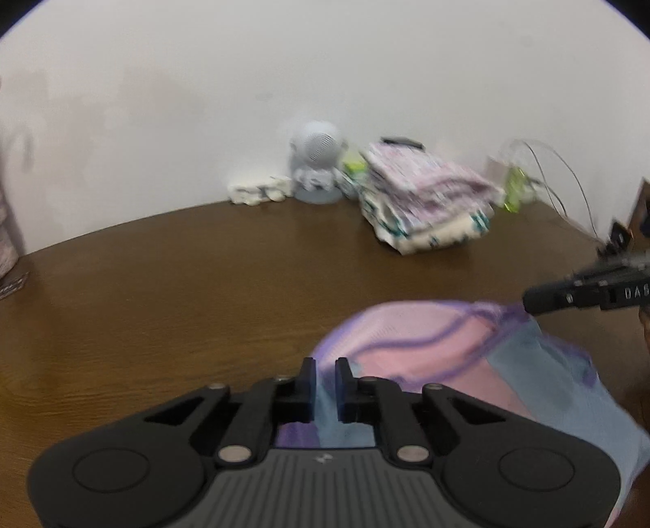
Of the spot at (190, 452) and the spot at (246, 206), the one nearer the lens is the spot at (190, 452).
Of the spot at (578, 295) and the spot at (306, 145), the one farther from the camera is the spot at (306, 145).
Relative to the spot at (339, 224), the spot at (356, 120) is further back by eight centimetres.
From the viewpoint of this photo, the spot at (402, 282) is thirty-two centimetres away.
